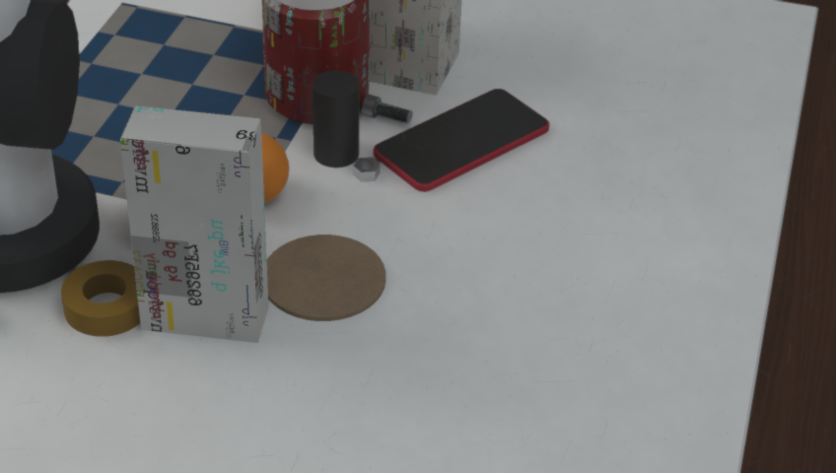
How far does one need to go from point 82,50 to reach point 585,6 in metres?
0.466

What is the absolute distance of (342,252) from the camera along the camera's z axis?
4.201ft

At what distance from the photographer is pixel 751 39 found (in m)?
1.529

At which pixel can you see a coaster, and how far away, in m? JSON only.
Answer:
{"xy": [324, 278], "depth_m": 1.258}

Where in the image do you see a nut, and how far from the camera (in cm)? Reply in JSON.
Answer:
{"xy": [366, 169], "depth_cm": 135.0}

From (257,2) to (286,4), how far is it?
0.728 feet

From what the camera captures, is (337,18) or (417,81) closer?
(337,18)

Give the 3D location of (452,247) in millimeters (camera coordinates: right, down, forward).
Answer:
(26, 9, 1295)

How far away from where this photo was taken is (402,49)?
1428mm

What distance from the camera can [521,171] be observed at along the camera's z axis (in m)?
1.370

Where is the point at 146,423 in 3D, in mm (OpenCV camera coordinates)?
(-187, 129, 1145)

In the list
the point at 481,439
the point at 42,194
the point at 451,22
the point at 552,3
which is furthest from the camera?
the point at 552,3

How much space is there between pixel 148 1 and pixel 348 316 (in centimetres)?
46.8

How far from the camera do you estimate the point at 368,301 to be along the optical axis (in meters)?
1.240

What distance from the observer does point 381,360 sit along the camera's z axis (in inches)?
47.18

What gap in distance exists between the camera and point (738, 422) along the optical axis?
1.161m

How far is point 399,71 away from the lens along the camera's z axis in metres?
1.444

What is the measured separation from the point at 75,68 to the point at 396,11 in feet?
0.992

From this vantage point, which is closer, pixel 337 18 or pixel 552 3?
pixel 337 18
